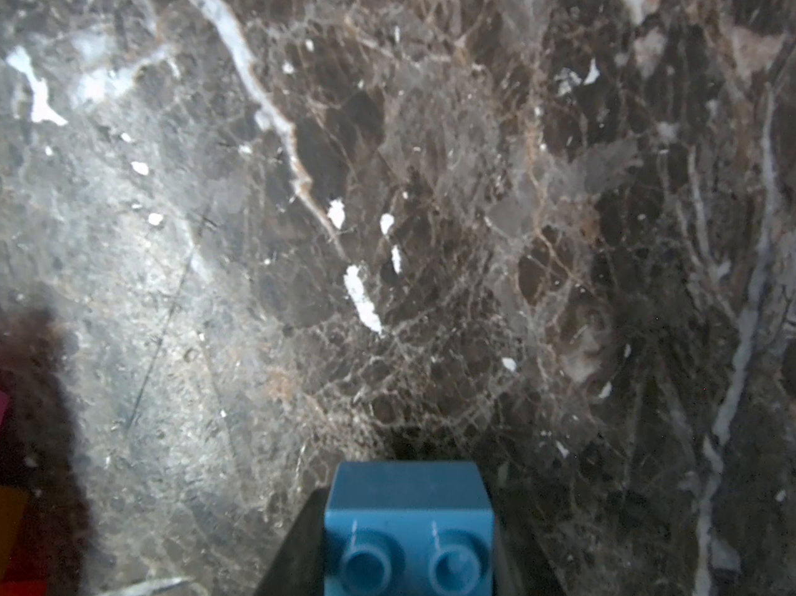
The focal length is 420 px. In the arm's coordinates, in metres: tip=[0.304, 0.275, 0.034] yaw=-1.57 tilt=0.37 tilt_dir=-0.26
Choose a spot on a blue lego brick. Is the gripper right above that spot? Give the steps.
Blue lego brick: pixel (409, 516)
Spot straight below the gripper: (403, 510)
Error right in the image ≈ 0.000 m
Error up in the image ≈ 0.009 m
Image right, in the arm's axes = (cos(yaw), sin(yaw)) = (cos(-1.57), sin(-1.57)) = (0.001, -1.000)
Image up, in the arm's axes = (-sin(yaw), cos(yaw)) = (1.000, 0.001)
Move = error right * image right + error up * image up = 0.000 * (0.001, -1.000) + 0.009 * (1.000, 0.001) = (0.009, 0.000) m
New position = tip + move = (0.304, 0.275) + (0.009, 0.000) = (0.313, 0.275) m
Distance to move = sqrt(0.009^2 + 0.000^2) = 0.009 m
Lined up (within 0.02 m)? 0.009 < 0.02, so yes
